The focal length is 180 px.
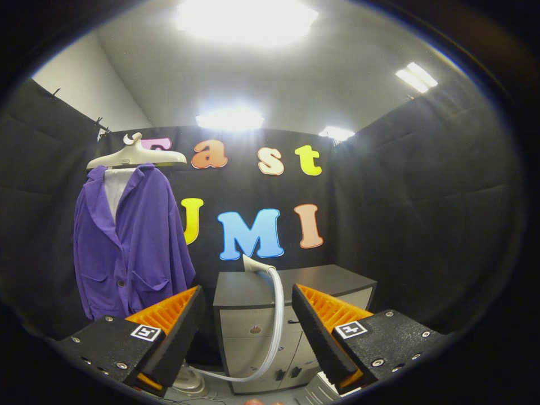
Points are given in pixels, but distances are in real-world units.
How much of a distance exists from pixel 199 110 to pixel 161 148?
2.273m

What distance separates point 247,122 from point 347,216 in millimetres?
2530

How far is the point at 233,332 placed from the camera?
0.377 metres

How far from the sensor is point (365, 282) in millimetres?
469

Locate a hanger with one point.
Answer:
(136, 156)

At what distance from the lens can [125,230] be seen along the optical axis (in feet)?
1.219

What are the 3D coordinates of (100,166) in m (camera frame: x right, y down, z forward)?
(-0.531, -0.144, 0.390)

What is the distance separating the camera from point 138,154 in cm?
46.1

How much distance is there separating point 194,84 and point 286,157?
2075mm

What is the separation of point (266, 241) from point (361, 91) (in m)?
2.823

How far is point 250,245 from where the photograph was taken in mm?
962

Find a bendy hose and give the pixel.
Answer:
[278, 315]

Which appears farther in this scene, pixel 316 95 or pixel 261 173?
pixel 316 95

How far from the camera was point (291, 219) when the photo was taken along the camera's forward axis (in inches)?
42.17

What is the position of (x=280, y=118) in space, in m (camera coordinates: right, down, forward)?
(0.243, -1.744, 3.053)

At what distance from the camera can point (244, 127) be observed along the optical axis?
121.3 centimetres

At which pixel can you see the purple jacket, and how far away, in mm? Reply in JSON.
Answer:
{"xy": [134, 242], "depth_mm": 367}

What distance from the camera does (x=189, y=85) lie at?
1.929 metres

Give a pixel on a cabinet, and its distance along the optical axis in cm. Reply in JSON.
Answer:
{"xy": [325, 280], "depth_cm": 54.5}

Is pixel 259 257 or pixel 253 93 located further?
pixel 253 93

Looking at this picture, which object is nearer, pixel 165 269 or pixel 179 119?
pixel 165 269
